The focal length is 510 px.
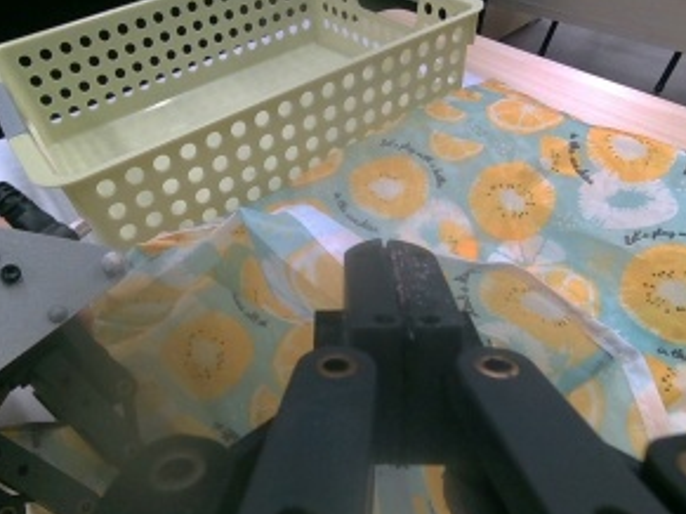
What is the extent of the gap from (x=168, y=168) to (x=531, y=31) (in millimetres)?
2029

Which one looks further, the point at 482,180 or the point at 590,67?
the point at 590,67

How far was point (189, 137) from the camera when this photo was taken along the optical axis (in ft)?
0.836

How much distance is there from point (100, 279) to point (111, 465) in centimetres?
8.1

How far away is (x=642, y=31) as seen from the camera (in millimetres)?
1322

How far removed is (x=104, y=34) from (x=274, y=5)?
0.148 meters

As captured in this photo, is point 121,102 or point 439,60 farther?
point 121,102

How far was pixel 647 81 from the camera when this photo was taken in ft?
5.417

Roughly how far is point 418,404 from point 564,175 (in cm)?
24.5

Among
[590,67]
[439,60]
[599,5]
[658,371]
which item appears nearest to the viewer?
[658,371]

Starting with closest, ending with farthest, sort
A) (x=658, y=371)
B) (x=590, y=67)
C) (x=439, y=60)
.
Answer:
(x=658, y=371) → (x=439, y=60) → (x=590, y=67)

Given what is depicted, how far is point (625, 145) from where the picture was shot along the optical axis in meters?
0.289

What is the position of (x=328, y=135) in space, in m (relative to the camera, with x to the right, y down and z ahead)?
(-0.009, -0.075, 0.317)

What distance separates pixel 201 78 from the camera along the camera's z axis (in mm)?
446

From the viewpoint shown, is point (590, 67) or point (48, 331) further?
point (590, 67)

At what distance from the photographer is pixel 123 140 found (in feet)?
1.314

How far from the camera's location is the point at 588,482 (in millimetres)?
51

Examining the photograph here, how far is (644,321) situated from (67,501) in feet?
0.800

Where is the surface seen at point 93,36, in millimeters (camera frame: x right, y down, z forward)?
(-188, -166, 379)

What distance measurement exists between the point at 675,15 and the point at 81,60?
1.402 metres

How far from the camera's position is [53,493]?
0.155 meters

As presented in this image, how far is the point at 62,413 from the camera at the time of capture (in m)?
0.170

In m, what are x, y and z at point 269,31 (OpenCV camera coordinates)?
(-0.067, -0.205, 0.463)
